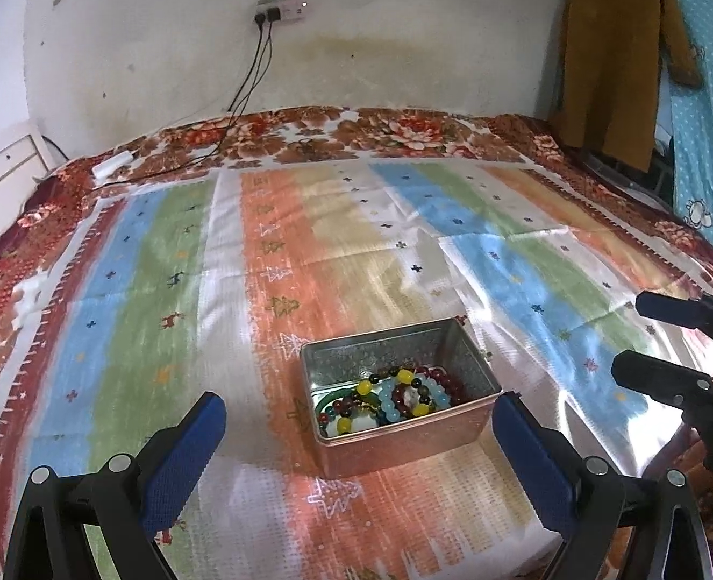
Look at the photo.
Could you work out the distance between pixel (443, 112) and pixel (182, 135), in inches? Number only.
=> 36.7
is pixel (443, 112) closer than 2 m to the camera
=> Yes
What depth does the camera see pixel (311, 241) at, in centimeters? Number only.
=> 50.6
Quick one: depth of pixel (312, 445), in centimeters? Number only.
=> 25.4
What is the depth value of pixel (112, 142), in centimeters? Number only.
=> 85.1
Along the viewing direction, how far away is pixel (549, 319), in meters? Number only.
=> 0.388
